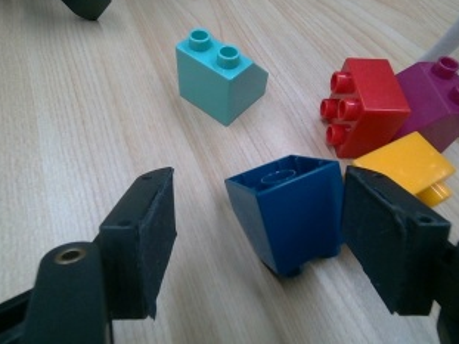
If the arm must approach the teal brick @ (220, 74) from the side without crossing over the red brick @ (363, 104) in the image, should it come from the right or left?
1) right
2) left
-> 2) left
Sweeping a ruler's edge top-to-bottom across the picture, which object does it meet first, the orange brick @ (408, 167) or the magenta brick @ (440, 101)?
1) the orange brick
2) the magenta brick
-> 2) the magenta brick
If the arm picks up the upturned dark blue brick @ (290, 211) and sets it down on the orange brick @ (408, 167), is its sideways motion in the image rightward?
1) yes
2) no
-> 1) yes
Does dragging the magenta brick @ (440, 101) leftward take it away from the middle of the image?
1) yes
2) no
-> 2) no
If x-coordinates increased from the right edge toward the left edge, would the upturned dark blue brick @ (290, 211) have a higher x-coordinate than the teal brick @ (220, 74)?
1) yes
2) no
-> 2) no
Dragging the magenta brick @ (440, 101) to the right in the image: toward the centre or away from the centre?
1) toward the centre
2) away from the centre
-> 2) away from the centre
